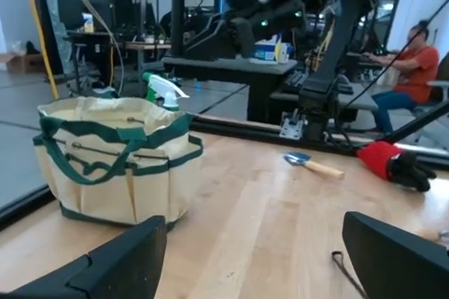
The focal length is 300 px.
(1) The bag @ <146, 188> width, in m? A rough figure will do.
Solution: 0.19m
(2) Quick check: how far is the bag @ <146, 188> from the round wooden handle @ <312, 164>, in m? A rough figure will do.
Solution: 0.39m
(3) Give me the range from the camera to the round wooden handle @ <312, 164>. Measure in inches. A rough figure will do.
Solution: 24in
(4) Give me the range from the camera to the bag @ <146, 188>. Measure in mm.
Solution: 330mm
